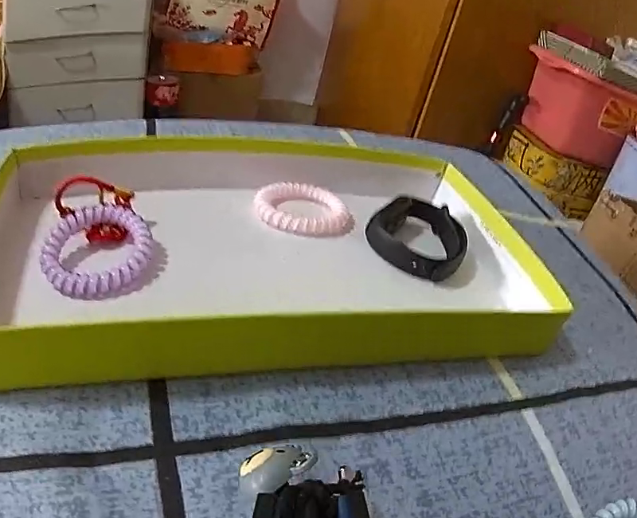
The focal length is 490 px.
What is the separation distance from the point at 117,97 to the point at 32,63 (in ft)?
0.86

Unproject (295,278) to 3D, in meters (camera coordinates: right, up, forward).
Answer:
(-0.011, -0.009, 0.233)

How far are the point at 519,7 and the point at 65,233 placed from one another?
1.07 meters

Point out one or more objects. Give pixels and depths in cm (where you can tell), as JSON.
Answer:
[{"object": "red cord bracelet", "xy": [75, 191]}, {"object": "green tray", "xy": [235, 338], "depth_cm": 16.6}, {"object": "grey charm", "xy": [270, 463], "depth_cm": 12.1}, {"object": "purple coil bracelet", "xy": [96, 254]}, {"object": "black wristband", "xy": [419, 238]}, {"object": "pink coil bracelet", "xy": [302, 208]}]

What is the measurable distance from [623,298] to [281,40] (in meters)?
1.62

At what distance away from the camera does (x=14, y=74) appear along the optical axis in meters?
1.04

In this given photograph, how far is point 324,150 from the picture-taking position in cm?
30.0

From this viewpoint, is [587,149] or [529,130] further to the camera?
[529,130]

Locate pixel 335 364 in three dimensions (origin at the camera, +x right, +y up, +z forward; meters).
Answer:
(0.007, -0.041, 0.190)

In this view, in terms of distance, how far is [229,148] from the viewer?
28.1 centimetres

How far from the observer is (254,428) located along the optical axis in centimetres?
16.0

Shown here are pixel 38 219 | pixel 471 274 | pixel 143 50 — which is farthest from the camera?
pixel 143 50

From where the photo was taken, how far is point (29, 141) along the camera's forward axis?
0.31 metres

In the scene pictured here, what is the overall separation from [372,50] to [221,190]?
1183 millimetres

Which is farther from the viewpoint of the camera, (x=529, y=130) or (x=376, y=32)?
(x=376, y=32)

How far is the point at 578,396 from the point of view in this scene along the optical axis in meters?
0.21

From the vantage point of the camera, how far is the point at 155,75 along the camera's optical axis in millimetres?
1372

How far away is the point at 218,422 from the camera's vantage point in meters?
0.16
